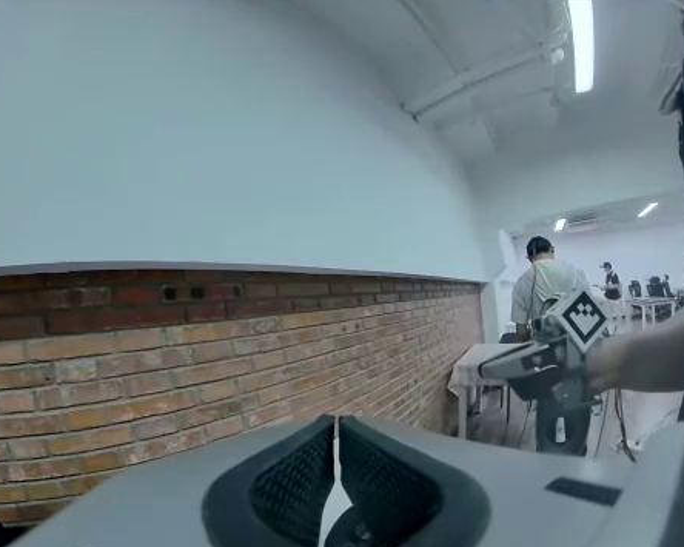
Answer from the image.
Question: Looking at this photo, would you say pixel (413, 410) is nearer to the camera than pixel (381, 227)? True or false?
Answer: false

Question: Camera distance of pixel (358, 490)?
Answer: It's about 7.3 centimetres away.

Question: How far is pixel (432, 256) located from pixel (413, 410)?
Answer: Somewhere around 99.2 centimetres.

